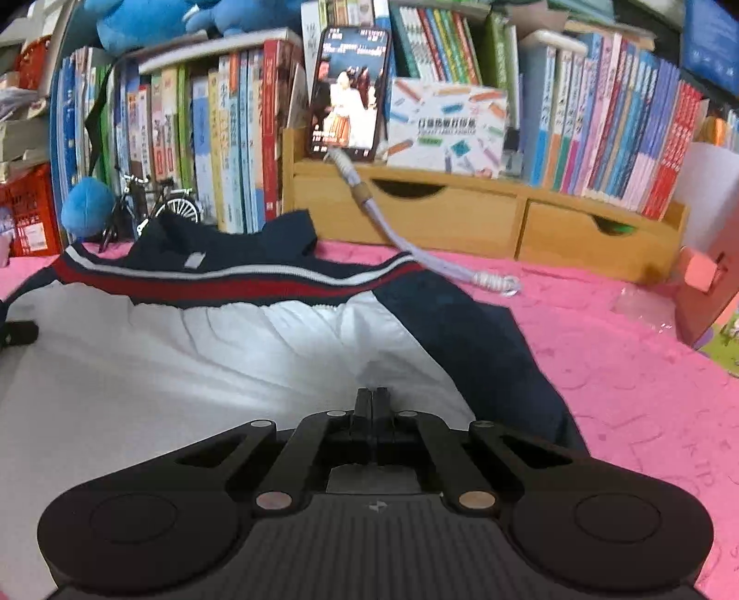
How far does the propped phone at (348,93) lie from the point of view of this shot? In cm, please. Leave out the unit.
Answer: 31.1
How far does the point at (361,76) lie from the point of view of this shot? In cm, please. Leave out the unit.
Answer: 30.3
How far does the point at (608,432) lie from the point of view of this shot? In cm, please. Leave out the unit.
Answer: 16.3
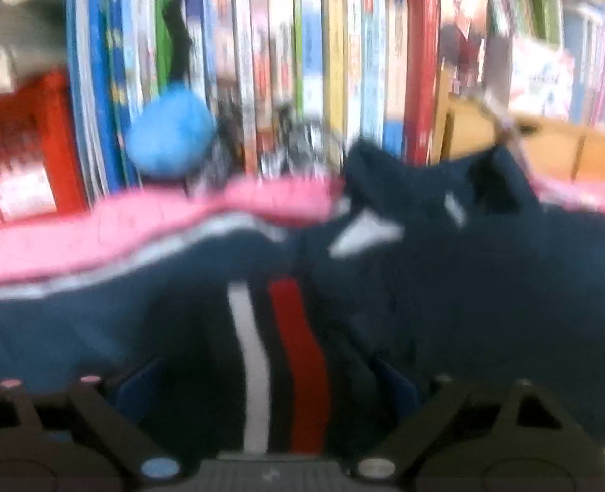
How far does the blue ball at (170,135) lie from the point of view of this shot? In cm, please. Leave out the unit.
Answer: 26.2
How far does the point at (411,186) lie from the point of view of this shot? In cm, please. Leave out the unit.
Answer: 28.0
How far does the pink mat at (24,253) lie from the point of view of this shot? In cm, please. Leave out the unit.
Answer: 23.9
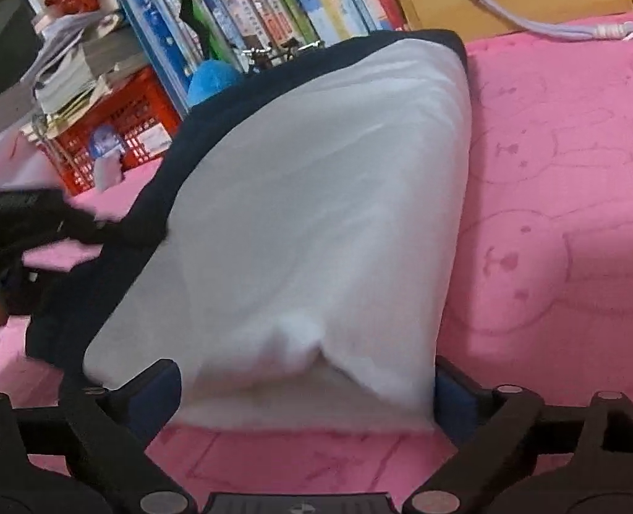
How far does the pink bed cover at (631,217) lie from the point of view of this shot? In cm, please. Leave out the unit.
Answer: 17.0
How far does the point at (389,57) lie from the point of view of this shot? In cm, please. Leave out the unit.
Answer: 28.9
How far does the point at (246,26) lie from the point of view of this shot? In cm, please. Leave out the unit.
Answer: 55.9
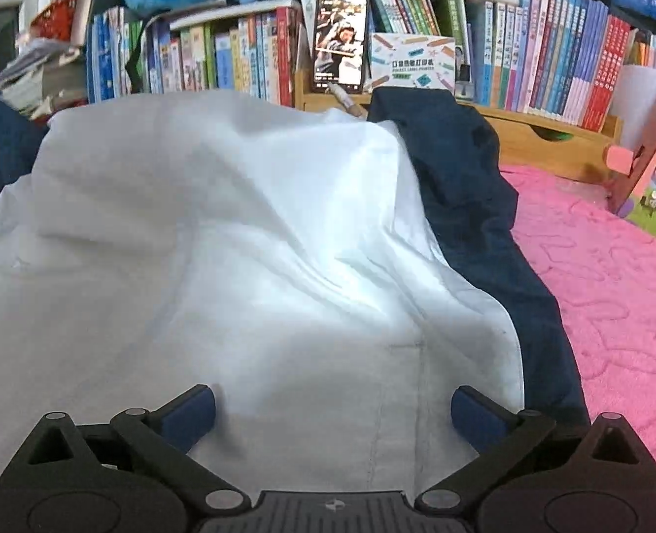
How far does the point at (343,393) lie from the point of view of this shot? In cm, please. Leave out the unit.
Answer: 13.8
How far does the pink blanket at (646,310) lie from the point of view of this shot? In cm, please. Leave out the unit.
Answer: 19.7
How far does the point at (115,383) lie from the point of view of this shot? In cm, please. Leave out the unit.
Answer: 14.0
